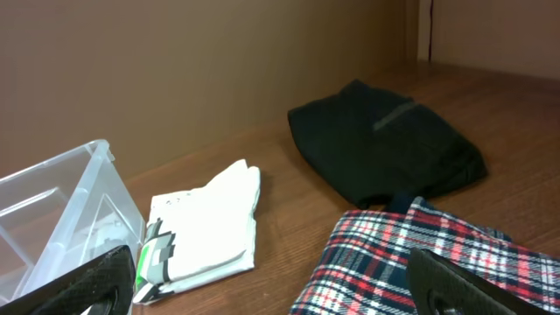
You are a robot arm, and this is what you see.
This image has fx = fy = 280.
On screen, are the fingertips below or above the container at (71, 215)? below
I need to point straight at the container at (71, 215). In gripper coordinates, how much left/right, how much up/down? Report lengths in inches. left 6.9 in, down 2.9 in
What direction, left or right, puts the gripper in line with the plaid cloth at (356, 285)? right
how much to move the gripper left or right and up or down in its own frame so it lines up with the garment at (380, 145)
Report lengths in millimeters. right 125 mm, down 61 mm
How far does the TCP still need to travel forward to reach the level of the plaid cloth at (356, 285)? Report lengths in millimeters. 77 mm
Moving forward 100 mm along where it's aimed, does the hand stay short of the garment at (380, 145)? yes
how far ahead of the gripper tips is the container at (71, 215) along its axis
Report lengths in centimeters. 12.2 cm
